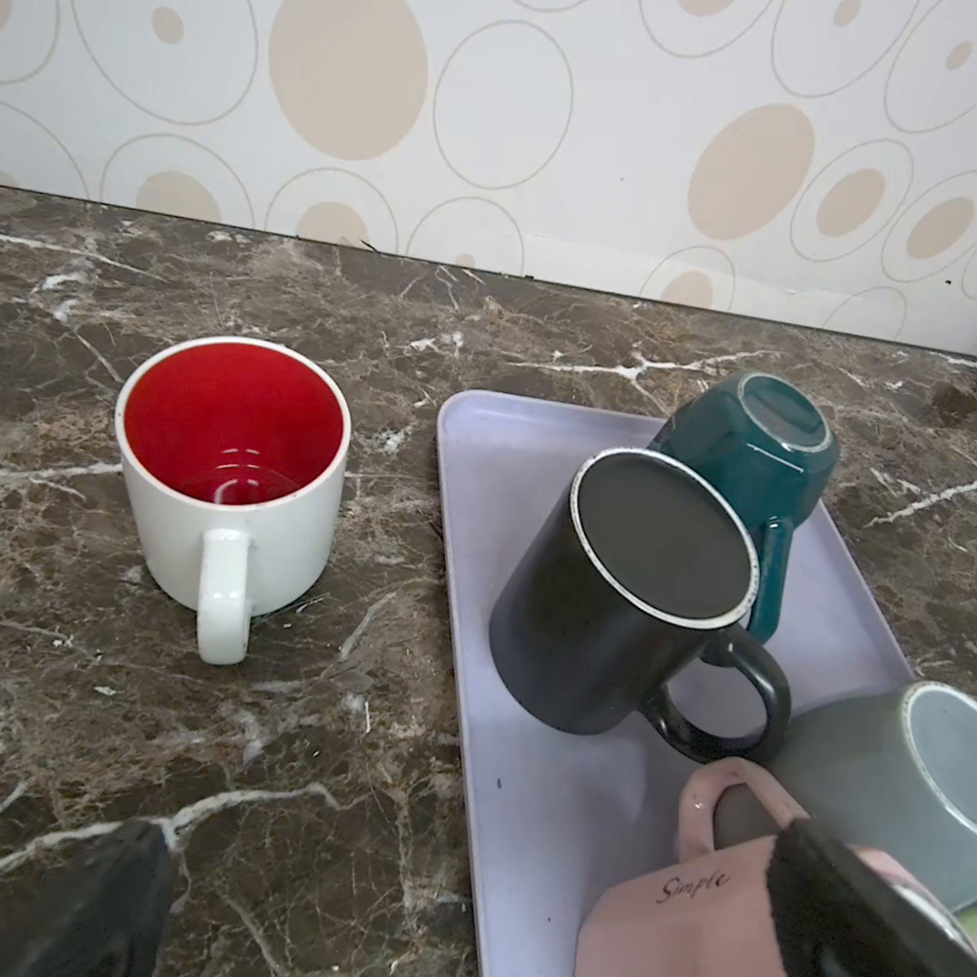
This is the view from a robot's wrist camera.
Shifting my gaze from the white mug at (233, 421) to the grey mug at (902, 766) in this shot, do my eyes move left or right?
Right.
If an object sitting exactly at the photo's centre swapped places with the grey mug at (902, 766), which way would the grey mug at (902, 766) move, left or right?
Left.
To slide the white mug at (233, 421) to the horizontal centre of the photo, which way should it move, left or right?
Right.
